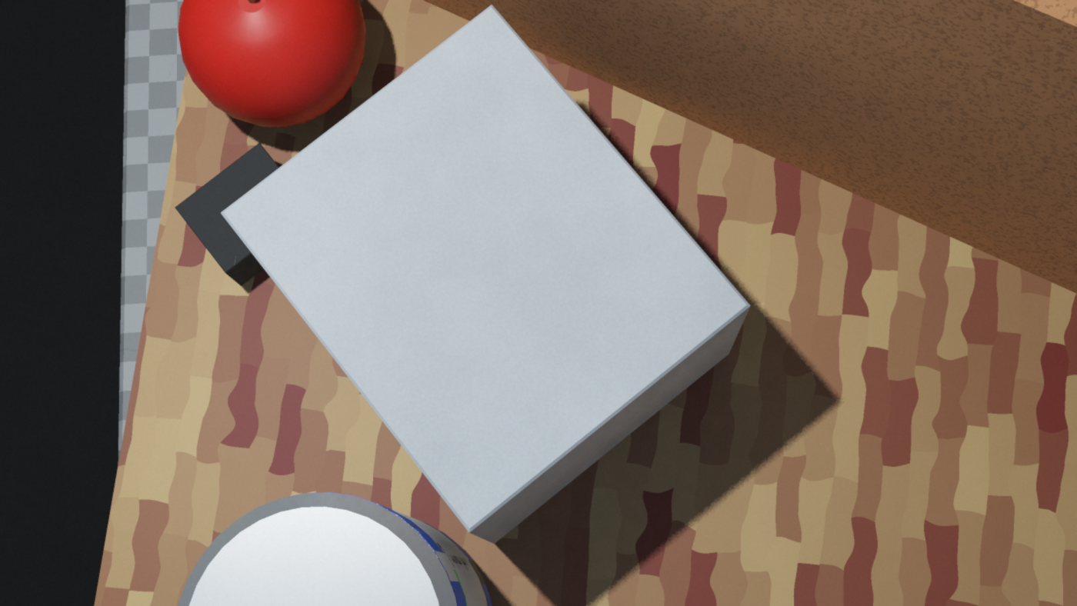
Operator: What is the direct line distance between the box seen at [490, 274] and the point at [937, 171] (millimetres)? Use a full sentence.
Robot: The actual distance between the box seen at [490, 274] and the point at [937, 171] is close to 142 mm.
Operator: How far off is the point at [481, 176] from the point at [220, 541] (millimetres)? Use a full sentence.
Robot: The distance separating the point at [220, 541] and the point at [481, 176] is roughly 126 mm.
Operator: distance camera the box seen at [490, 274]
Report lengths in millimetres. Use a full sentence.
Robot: The depth of the box seen at [490, 274] is 405 mm.
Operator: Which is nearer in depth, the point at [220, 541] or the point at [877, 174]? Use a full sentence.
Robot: Comparing the point at [220, 541] with the point at [877, 174], the nearer to the camera is the point at [220, 541].
